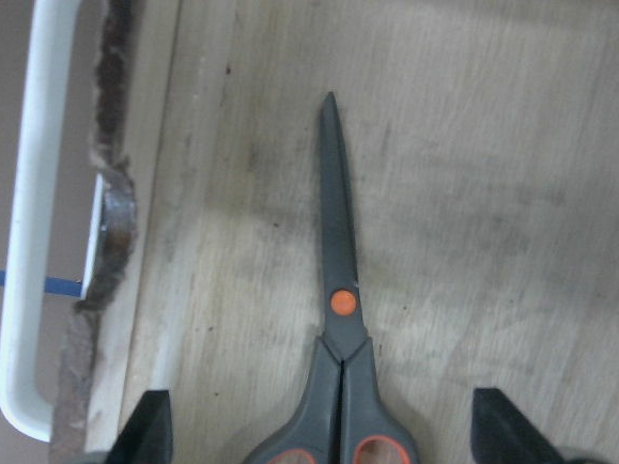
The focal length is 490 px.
Q: What is the Euclidean distance from the gripper fingertips to the handle at 26,408 (inches)? Reply in plain English.
A: From the fingertips, the distance to the handle at 26,408 comes to 4.0 inches.
